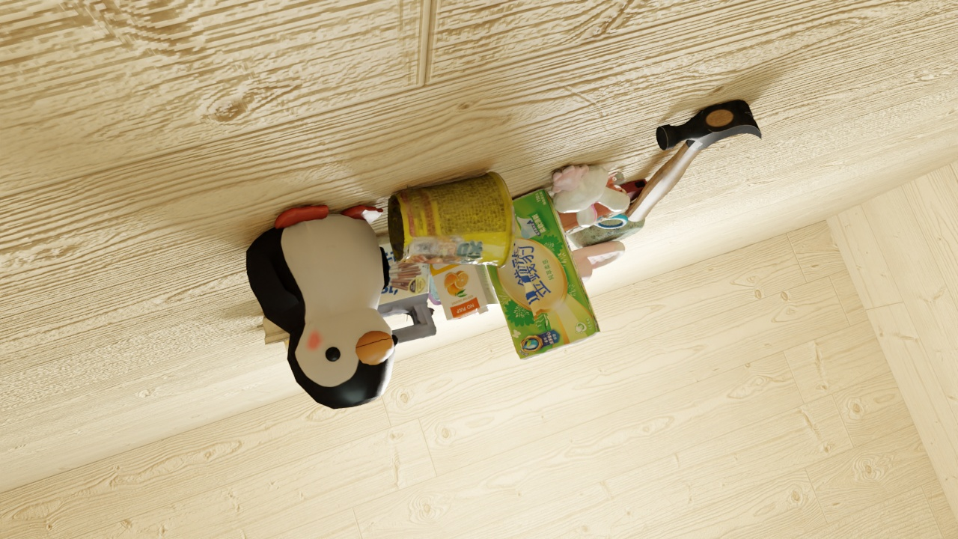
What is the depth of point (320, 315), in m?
0.600
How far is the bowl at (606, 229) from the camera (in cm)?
120.6
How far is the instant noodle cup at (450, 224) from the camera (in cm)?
68.4
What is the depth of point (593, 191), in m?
0.810
